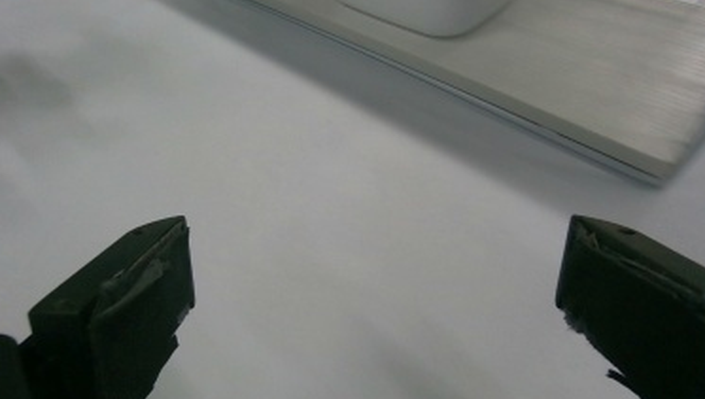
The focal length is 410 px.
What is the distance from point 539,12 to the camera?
0.28 metres

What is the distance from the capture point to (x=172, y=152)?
240mm

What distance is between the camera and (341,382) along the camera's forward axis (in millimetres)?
156

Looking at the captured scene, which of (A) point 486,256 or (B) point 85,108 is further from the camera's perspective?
(B) point 85,108

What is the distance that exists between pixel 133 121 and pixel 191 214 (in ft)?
0.31

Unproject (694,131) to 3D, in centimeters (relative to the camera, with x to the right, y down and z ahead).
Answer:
(16.6, -3.3, 20.5)

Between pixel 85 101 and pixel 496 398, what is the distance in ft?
0.99

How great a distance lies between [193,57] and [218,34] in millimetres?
32

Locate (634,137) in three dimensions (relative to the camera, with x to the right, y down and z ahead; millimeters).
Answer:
(137, -30, 204)

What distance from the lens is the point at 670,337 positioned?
0.221 feet

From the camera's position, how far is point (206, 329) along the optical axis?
0.563ft

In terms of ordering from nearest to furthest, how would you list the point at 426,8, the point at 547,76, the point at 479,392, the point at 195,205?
the point at 479,392
the point at 195,205
the point at 547,76
the point at 426,8

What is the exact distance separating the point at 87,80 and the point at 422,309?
283mm

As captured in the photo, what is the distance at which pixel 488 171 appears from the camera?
217 millimetres

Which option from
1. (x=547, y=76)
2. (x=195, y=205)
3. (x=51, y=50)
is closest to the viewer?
(x=195, y=205)

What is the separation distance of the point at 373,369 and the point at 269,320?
48mm

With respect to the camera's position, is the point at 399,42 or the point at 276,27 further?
the point at 276,27

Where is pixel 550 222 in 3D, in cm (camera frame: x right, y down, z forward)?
(9.3, 1.1, 19.6)

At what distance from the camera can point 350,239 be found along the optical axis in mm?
196

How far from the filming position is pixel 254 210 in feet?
0.69

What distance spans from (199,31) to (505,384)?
0.32 meters

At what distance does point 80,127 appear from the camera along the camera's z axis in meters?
0.26
